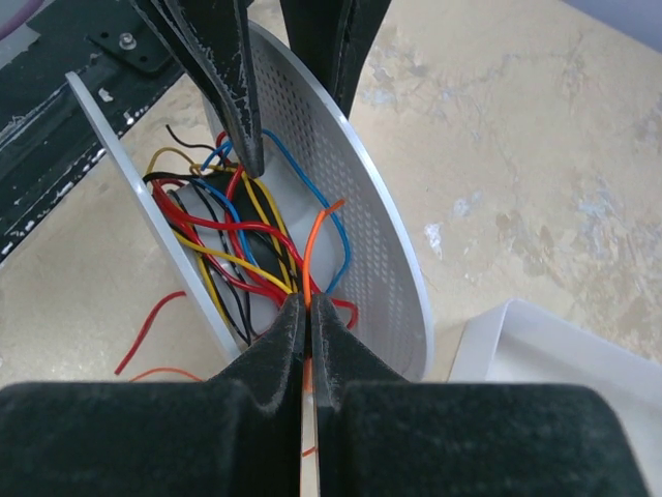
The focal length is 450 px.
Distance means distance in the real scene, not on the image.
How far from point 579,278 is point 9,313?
419 mm

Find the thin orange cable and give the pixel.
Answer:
(308,249)

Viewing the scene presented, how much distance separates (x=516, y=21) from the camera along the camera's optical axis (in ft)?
1.515

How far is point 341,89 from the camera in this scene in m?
0.145

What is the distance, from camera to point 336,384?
2.98 inches

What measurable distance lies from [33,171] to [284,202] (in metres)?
0.244

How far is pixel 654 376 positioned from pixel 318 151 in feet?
0.913

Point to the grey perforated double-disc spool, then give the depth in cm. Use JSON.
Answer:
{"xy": [362, 208], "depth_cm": 15.5}

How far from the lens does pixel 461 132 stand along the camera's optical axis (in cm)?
39.9

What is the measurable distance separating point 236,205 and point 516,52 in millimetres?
383

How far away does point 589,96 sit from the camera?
43.8 centimetres

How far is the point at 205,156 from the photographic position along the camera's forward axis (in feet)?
1.151

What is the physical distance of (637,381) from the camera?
31.2 cm

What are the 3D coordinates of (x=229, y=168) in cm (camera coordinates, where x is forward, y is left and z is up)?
(19.3, 4.4, 3.4)

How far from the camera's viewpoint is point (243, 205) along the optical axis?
0.185 metres

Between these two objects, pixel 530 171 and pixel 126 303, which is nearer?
pixel 126 303

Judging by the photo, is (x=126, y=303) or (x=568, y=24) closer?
(x=126, y=303)

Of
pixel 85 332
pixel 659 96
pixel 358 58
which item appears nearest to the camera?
pixel 358 58

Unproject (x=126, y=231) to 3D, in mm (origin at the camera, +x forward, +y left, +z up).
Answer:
(320, 149, 12)
